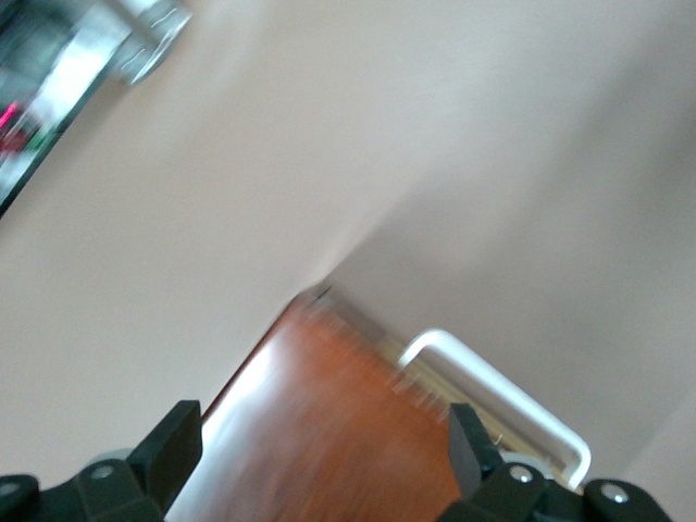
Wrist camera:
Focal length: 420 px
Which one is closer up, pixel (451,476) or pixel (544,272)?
Pixel (451,476).

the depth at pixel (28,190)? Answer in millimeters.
Approximately 496 millimetres.

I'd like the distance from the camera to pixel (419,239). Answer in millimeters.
Approximately 483 millimetres.

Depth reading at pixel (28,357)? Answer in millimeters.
Approximately 500 millimetres.

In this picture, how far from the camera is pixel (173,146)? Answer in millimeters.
Approximately 489 millimetres.

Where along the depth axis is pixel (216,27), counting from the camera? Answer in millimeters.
Approximately 485 millimetres.

